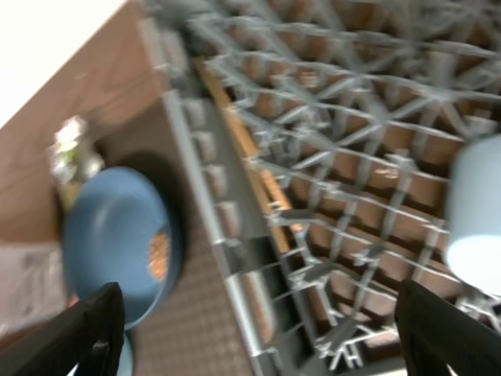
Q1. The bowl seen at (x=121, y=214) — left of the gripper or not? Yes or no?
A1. Yes.

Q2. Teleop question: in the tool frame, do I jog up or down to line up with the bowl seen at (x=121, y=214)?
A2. Down.

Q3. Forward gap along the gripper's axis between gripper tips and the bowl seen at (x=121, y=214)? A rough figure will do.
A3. ~35 cm.

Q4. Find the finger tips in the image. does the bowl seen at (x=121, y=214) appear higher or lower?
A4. Higher.

